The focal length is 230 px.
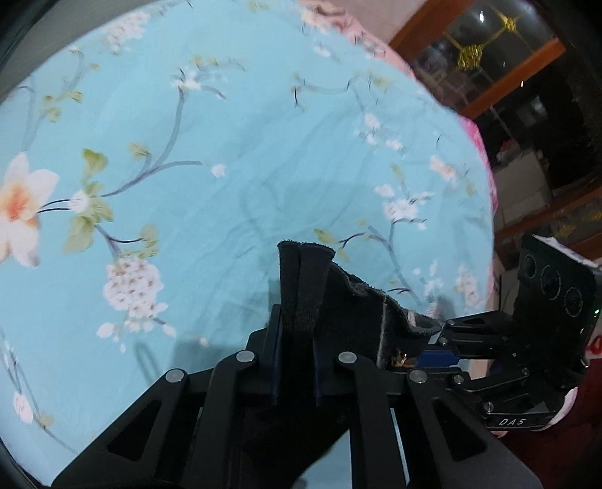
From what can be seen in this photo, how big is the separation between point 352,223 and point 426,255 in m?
0.101

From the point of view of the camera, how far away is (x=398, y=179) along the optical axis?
0.248 meters

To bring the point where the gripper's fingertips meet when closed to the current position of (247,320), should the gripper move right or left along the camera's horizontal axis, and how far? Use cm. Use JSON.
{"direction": "left", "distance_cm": 3.6}

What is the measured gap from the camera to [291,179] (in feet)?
0.651

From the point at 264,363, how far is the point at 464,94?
2753 mm

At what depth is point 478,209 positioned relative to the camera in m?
0.311

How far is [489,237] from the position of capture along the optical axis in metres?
0.311

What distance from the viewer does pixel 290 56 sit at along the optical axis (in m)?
0.247

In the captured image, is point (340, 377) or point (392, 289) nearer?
point (340, 377)

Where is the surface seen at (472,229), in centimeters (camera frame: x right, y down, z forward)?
(27.5, -3.4, 28.7)

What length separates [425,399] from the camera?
51 mm

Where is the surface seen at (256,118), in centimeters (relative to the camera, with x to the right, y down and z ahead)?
(-4.1, -13.1, 20.1)

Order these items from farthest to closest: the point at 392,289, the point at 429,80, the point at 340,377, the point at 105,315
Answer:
the point at 429,80
the point at 392,289
the point at 105,315
the point at 340,377

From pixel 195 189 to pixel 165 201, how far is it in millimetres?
26

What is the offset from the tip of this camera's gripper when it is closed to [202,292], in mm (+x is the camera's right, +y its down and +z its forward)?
(-67, -5, 22)

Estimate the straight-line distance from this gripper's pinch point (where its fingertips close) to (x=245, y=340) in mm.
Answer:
54

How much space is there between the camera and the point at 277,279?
173 millimetres

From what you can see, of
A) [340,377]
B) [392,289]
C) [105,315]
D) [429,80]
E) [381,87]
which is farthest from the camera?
[429,80]

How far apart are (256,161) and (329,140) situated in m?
0.088

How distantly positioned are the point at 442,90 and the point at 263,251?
8.487 ft

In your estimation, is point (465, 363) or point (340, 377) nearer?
point (340, 377)

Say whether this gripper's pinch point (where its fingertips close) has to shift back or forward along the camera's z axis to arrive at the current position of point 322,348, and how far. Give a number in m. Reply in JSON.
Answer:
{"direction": "back", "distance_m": 0.048}

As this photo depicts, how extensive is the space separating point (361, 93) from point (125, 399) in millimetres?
440

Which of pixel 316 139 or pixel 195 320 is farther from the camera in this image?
pixel 316 139

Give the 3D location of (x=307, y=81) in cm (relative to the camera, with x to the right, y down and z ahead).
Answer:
(1.3, -21.9, 24.3)

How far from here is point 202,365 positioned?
13.9 centimetres

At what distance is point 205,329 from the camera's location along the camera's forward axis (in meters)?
0.146
